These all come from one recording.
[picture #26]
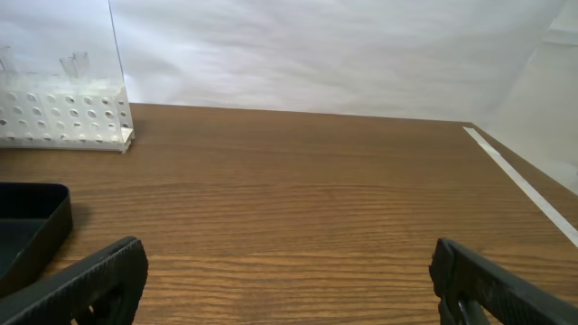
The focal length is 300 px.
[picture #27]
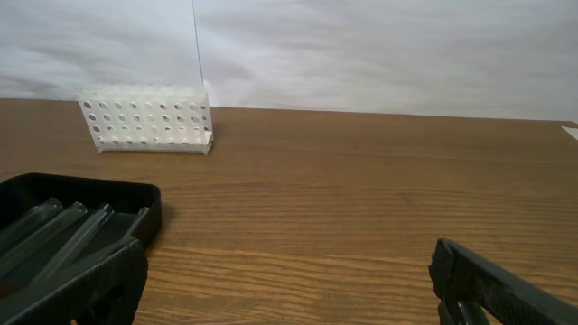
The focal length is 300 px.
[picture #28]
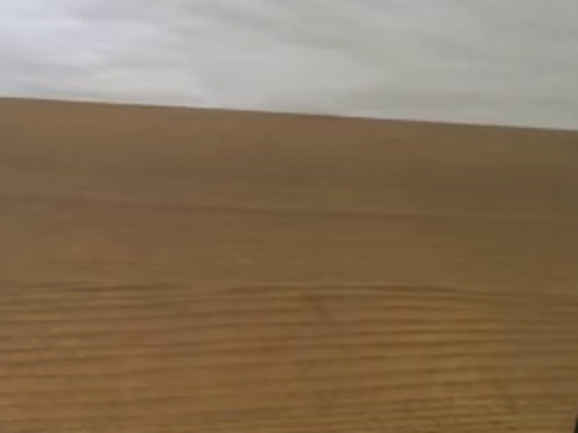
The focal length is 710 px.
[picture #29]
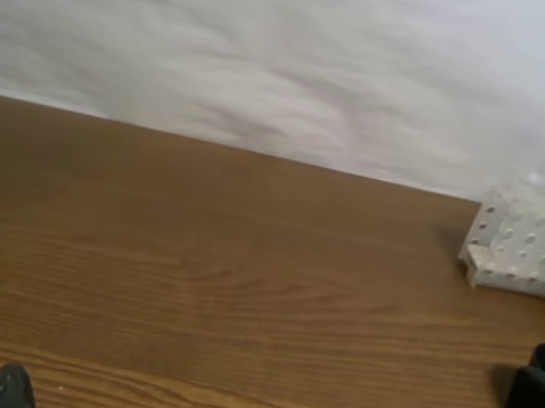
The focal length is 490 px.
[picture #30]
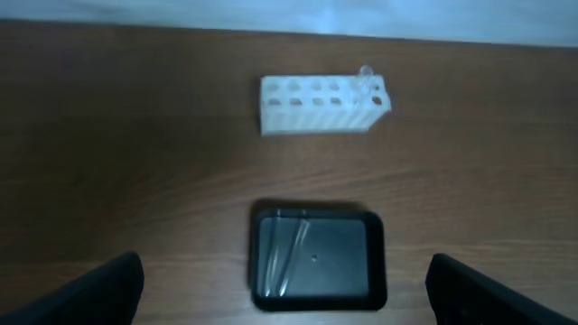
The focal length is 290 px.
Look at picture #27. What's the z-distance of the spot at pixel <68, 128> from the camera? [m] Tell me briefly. Maybe 0.537 metres.
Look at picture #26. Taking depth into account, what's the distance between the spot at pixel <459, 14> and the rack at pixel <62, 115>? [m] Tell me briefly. Roughly 0.689 metres in a straight line.
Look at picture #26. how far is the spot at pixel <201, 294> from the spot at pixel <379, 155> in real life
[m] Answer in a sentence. I get 0.373 metres.
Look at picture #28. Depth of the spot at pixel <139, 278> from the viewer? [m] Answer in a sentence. The camera is 0.404 metres from the spot at pixel <139, 278>.
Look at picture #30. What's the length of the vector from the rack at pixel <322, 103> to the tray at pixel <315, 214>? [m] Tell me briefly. Somewhere around 0.168 metres.
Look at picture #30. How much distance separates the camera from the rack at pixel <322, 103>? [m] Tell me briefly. 0.409 metres, roughly.
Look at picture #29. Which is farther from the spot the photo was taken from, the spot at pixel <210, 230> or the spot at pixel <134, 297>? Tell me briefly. the spot at pixel <210, 230>
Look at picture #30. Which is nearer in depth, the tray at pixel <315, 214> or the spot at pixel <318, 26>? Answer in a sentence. The tray at pixel <315, 214> is nearer the lens.
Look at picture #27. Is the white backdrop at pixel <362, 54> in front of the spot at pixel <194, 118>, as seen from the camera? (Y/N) N
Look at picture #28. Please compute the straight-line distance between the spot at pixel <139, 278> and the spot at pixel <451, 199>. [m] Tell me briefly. Estimated: 0.262 metres.
